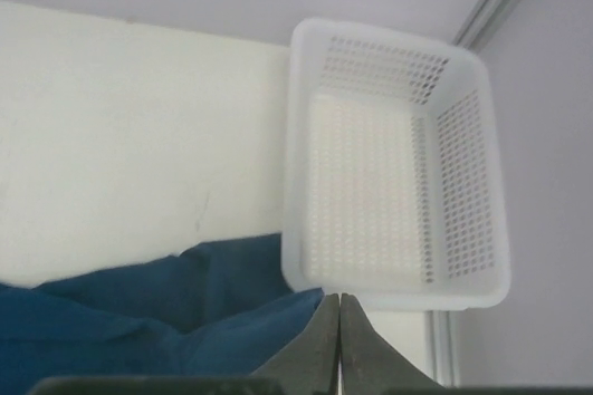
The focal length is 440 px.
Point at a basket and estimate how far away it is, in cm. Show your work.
Location: (395, 223)
Edges: (285, 161), (500, 170)
Size in the image = sqrt((500 - 285)^2 + (170 - 161)^2) = 215 px
Real size: about 26.8 cm
Depth = focal length * real size / size in the image = 440 * 26.8 / 215 = 54.8 cm
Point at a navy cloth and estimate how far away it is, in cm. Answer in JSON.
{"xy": [209, 310], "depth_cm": 49.9}
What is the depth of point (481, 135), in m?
0.57
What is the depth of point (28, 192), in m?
0.49
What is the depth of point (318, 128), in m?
0.61
